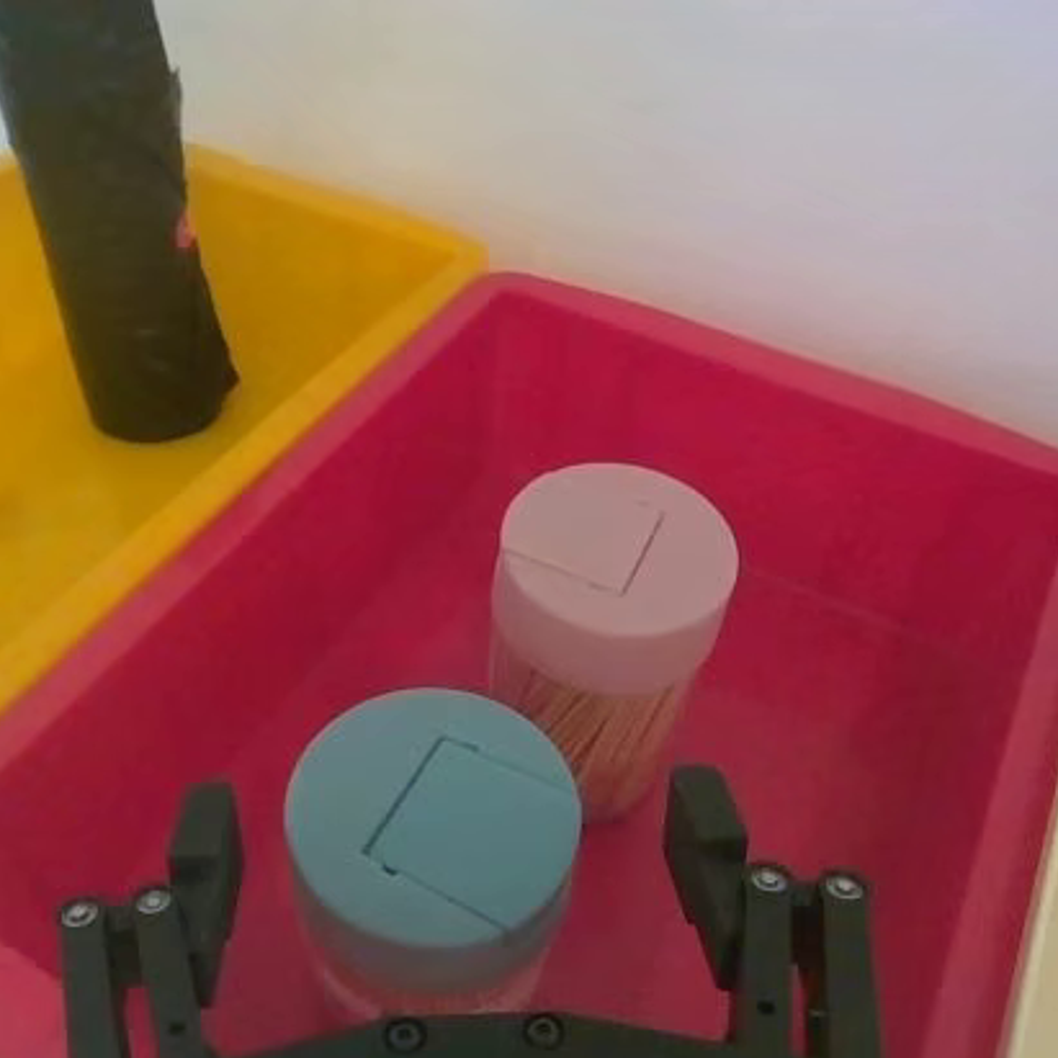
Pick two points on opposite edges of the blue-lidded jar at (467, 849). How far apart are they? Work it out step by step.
Actual size ≈ 4.6 cm
Edges: (293, 859), (578, 843)
Size in pixels = √((578 - 293)² + (859 - 843)²) = 285 px
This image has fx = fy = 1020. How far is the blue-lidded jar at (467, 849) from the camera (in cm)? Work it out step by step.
Distance from the camera = focal length · actual size / size in pixels = 1020 · 4.6 / 285 = 16.5 cm
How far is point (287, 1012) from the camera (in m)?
0.227
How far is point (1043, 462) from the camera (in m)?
0.245
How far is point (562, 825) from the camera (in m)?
0.164
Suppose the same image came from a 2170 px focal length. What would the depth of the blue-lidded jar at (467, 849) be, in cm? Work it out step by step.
Distance from the camera = focal length · actual size / size in pixels = 2170 · 4.6 / 285 = 35.0 cm
